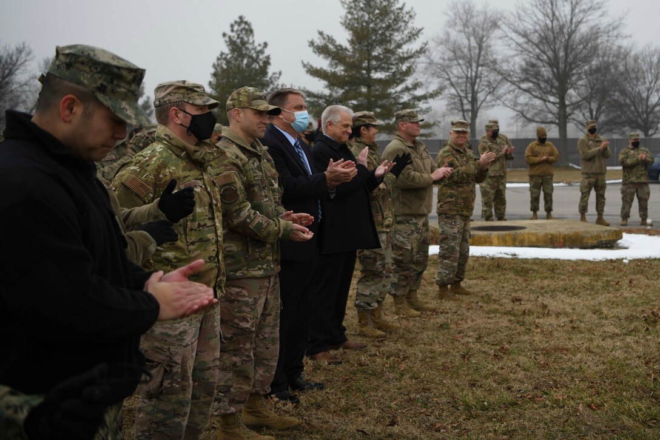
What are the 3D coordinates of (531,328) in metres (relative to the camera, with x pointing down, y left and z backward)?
(1.11, -2.05, -7.08)

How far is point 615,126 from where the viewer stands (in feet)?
181

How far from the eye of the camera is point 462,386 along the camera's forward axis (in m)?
5.46

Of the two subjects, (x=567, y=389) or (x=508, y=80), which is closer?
(x=567, y=389)

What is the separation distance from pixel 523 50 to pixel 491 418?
4626 cm

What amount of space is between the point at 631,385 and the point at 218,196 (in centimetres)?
357

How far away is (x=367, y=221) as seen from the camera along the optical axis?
6551 mm

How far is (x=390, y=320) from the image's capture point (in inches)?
303

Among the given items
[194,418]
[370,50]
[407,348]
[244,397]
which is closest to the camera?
[194,418]

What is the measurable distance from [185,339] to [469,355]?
3.45m

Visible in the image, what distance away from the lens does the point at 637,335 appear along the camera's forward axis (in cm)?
668

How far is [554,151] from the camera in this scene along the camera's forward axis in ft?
53.3

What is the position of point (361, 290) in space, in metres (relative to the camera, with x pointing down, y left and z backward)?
(0.72, -0.32, -7.14)

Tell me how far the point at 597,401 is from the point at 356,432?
70.3 inches

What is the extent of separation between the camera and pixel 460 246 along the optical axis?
8.61 metres

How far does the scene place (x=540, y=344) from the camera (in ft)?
21.3

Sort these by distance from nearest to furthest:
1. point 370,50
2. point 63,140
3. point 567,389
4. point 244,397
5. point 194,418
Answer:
point 63,140
point 194,418
point 244,397
point 567,389
point 370,50

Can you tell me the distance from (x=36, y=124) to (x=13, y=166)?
20cm

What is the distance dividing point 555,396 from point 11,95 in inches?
1356

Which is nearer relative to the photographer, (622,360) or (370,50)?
(622,360)

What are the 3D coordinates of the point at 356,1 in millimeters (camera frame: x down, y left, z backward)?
(-11208, -1354, -35656)

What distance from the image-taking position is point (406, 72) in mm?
35062
